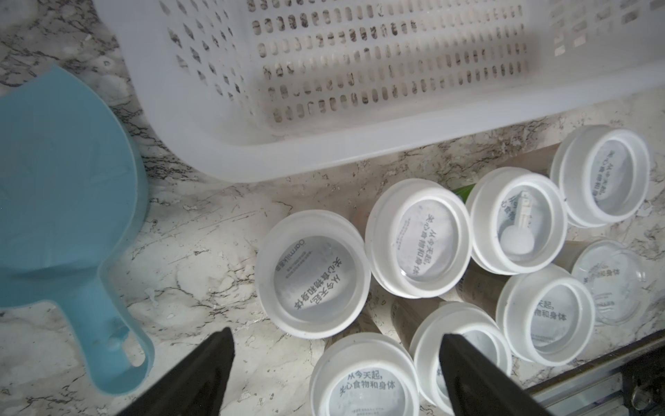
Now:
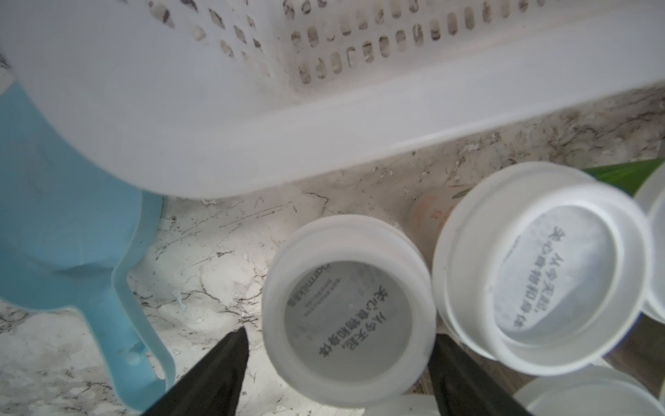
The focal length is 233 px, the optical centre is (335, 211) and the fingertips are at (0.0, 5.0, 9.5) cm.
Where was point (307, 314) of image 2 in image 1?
[288, 276]
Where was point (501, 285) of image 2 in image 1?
[403, 247]
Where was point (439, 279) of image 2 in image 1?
[369, 247]
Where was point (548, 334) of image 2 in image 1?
[432, 275]
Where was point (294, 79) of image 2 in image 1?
[269, 118]
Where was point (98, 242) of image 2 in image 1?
[73, 244]
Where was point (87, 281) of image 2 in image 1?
[58, 280]
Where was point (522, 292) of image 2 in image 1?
[415, 252]
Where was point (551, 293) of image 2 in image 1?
[432, 252]
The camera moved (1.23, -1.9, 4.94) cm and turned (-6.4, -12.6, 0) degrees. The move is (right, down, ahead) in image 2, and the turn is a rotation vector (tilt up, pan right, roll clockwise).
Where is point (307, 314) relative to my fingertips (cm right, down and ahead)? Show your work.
Same point in image 1: (288, 276)
Lens distortion: small
With the camera's turn undone = (288, 276) rotated by (6.4, 12.6, 0) degrees = (340, 248)
Disparity in y = 248 - 314 = -66 px
Pixels from centre = 248 - 211 = 37 px
Depth = (focal length × move down - pixels from centre × move ahead) / disparity = (233 × (-1.9) - 37 × 4.94) / (-66) = (-442.7 - 182.78) / (-66) = -625.48 / (-66) = 9.5 cm
Right of the camera ≈ -1.2 cm
Down from the camera ≈ 3.9 cm
From the fingertips = (right, down, depth) - fingertips = (-1.2, 3.9, 9.5) - (0.0, 5.0, 9.5) = (-1.2, -1.1, 0.0) cm
Is that point where the fingertips would close? maybe
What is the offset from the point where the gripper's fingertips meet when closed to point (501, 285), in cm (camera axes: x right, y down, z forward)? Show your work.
Same point in image 1: (403, 247)
Lens distortion: small
With the camera's turn undone = (403, 247) rotated by (6.4, 12.6, 0) degrees = (462, 223)
Disparity in y = 223 - 285 = -62 px
Pixels from centre = 223 - 211 = 12 px
Depth = (focal length × move down - pixels from centre × move ahead) / disparity = (233 × (-1.9) - 12 × 4.94) / (-62) = (-442.7 - 59.28) / (-62) = -501.98 / (-62) = 8.1 cm
Right of the camera ≈ 5.8 cm
Down from the camera ≈ 2.4 cm
From the fingertips = (right, down, depth) - fingertips = (5.8, 2.4, 8.1) - (0.0, 5.0, 9.5) = (5.8, -2.6, -1.4) cm
Is that point where the fingertips would close? no
